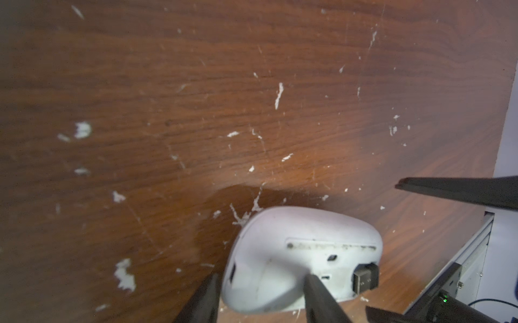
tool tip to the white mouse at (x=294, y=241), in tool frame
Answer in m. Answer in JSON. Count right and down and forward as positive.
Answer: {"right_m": 0.017, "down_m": -0.018, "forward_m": 0.003}
